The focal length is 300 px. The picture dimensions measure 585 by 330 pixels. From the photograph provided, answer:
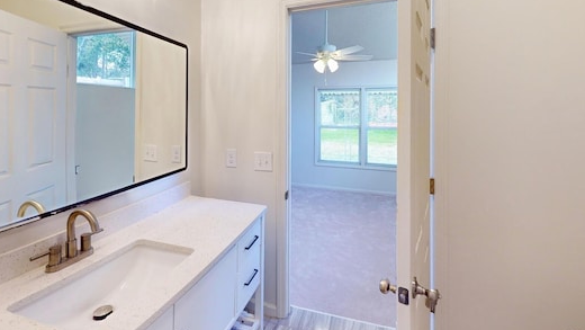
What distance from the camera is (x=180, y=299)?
38.5 inches

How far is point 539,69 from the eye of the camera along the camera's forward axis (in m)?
1.56

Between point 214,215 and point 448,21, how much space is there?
1634mm

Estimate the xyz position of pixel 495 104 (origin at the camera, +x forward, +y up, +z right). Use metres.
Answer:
(1.62, 0.32, 1.05)

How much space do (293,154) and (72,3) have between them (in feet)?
17.5

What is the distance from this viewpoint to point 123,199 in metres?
1.41

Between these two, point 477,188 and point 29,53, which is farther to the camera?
point 477,188

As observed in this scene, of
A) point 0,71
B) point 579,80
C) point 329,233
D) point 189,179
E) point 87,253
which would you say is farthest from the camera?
point 329,233

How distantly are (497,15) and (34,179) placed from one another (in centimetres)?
221

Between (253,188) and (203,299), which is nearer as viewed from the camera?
(203,299)

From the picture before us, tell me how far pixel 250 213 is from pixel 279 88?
32.4 inches

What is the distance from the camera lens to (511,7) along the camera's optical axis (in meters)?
1.57

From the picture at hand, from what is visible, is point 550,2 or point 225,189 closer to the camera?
point 550,2

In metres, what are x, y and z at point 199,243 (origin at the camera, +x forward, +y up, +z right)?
(1.26, -0.34, -0.41)

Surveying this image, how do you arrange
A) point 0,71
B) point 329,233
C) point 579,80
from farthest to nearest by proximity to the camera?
point 329,233 > point 579,80 > point 0,71

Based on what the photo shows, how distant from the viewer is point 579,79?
60.0 inches

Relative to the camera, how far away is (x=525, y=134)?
160cm

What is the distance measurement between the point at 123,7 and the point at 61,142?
74 cm

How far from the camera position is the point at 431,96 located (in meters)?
1.69

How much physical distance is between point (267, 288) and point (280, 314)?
189 mm

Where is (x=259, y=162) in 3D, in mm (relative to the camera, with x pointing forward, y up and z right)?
(2014, 16, -237)

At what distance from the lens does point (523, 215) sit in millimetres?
1642

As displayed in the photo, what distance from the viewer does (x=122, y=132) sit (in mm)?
1399
